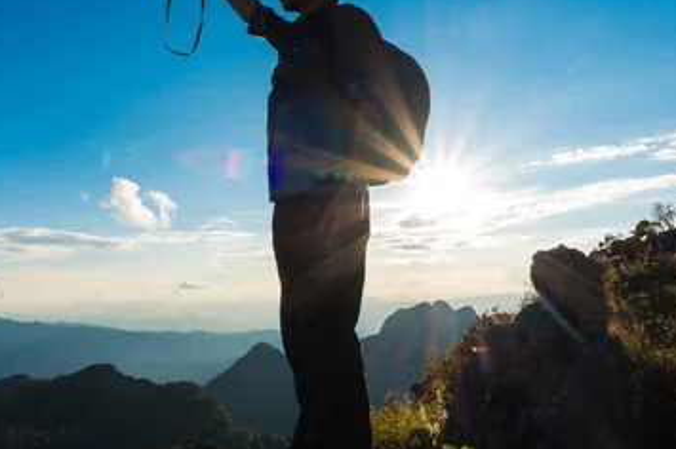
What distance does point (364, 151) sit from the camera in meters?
2.94

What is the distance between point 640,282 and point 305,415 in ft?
28.5

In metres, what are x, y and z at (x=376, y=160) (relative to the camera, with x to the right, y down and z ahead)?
(0.19, -0.34, 2.98)

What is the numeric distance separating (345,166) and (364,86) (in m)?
0.42

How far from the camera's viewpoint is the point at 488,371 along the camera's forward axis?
6.21 metres

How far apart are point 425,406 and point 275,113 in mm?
6120

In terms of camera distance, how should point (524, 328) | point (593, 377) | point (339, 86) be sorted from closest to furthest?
1. point (339, 86)
2. point (593, 377)
3. point (524, 328)

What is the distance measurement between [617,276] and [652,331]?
3254 mm

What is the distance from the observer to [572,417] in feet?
16.5

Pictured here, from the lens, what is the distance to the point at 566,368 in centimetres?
577

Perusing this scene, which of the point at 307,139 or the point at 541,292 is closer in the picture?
the point at 307,139

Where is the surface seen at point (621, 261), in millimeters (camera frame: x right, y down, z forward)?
(5536, 670, 11922)

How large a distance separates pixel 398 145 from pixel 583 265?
4671 millimetres

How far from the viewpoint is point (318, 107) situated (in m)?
2.99

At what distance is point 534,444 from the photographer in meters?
5.06

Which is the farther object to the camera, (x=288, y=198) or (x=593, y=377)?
(x=593, y=377)

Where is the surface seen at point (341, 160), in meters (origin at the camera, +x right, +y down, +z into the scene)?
(0.02, -0.34, 2.95)

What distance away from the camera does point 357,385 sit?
3.20 m

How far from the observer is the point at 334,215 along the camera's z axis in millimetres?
3028

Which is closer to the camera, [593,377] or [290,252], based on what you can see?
[290,252]

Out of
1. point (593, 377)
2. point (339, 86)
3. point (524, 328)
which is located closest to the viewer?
point (339, 86)

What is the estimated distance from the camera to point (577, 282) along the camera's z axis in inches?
259

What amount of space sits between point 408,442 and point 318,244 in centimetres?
471
